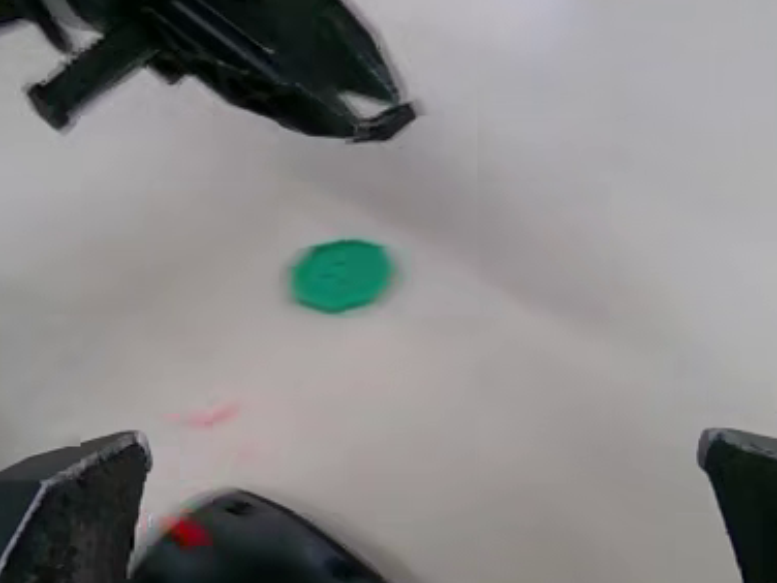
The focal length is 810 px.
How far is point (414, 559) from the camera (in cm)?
25.9
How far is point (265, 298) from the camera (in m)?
0.359
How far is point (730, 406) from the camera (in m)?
0.277
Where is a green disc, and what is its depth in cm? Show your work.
Position in the image: (337, 278)
Opposite edges: (292, 275), (391, 275)
Apparent span = 391 - 292 = 99 px
Physical span ≈ 4.5 cm
Depth = focal length * physical span / apparent span = 810 * 4.5 / 99 = 36.8 cm
